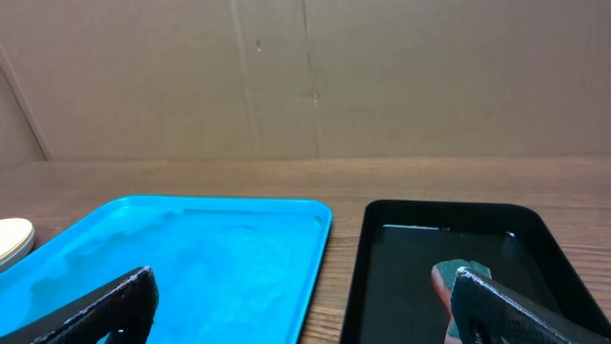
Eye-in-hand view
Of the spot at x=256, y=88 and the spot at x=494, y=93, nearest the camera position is the spot at x=494, y=93.
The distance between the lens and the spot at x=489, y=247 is 349 mm.
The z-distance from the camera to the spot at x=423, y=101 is 561 mm.
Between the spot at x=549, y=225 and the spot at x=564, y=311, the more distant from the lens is the spot at x=549, y=225.
